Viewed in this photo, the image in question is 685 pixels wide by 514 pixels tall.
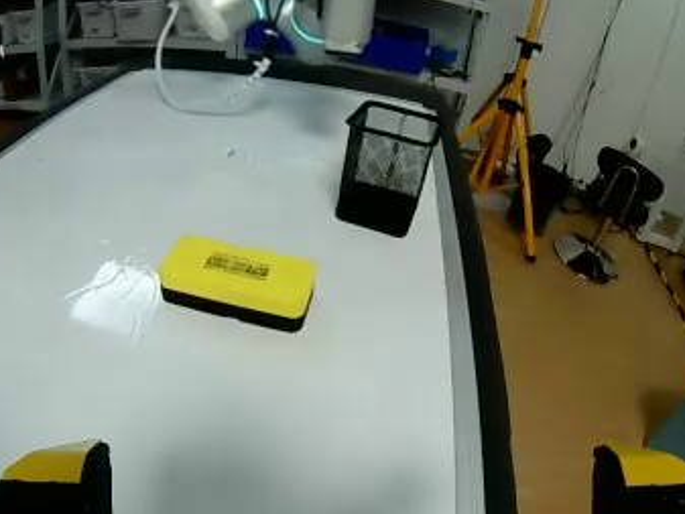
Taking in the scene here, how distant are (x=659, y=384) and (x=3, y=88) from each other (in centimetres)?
407.0

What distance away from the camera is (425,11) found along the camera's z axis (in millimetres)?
2081

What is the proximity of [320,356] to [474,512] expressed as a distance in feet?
0.46

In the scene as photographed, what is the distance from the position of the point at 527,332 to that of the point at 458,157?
3.621ft

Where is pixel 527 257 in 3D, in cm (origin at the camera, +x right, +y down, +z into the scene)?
(84.8, -0.3, 184.0)

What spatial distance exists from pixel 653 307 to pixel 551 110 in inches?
53.69

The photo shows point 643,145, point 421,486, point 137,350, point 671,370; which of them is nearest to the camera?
point 421,486

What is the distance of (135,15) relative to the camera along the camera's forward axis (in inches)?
70.21

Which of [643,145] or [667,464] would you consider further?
[643,145]

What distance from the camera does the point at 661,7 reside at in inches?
69.03

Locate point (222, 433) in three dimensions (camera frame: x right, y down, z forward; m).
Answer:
(-0.069, 0.101, 0.224)

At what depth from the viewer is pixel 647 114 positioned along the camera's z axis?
86.82 inches

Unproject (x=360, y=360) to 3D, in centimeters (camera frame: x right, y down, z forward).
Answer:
(1.2, 6.9, 28.1)

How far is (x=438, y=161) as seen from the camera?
551 millimetres

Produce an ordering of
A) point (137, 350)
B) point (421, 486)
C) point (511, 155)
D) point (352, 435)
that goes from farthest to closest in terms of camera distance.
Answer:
1. point (511, 155)
2. point (137, 350)
3. point (352, 435)
4. point (421, 486)

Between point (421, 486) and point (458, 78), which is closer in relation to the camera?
point (421, 486)

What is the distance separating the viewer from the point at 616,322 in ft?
5.11

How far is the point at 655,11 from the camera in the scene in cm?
178.2

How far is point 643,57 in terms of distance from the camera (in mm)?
1990

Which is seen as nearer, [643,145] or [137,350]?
[137,350]

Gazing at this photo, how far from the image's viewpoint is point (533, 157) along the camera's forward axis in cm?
203.1

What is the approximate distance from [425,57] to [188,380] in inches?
78.55

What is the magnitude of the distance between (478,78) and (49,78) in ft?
8.80
